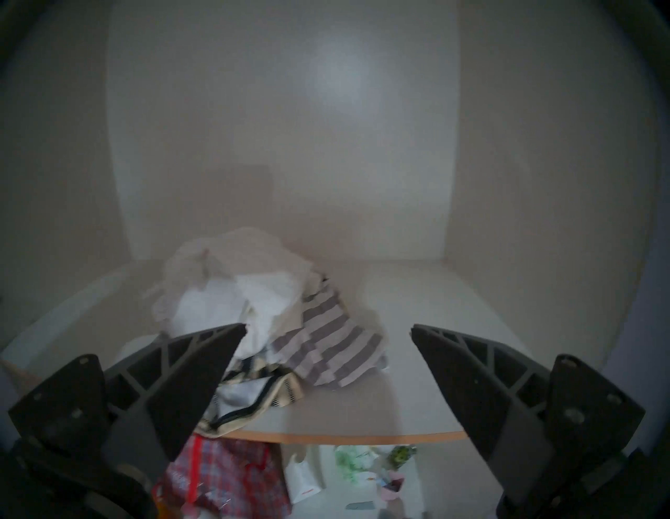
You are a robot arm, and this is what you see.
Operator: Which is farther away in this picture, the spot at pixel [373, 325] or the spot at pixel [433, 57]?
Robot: the spot at pixel [433, 57]
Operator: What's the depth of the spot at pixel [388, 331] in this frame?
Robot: 15.2 inches
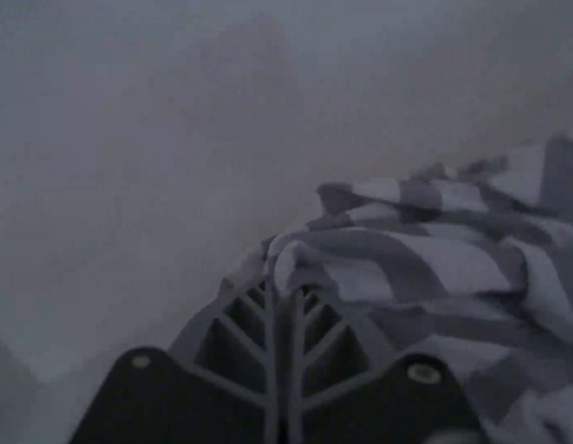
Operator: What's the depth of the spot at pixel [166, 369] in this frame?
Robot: 3.1 inches
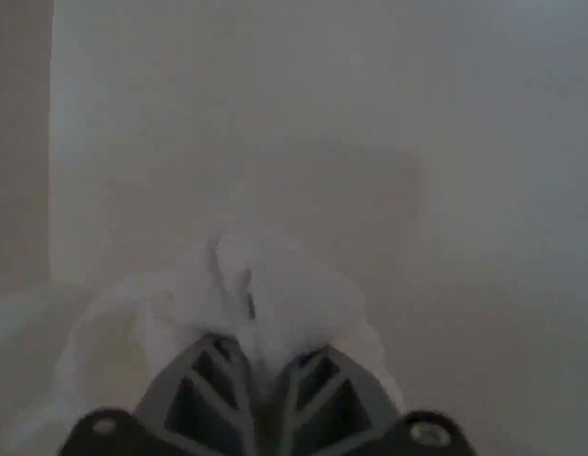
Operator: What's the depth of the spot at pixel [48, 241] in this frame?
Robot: 24.2 inches
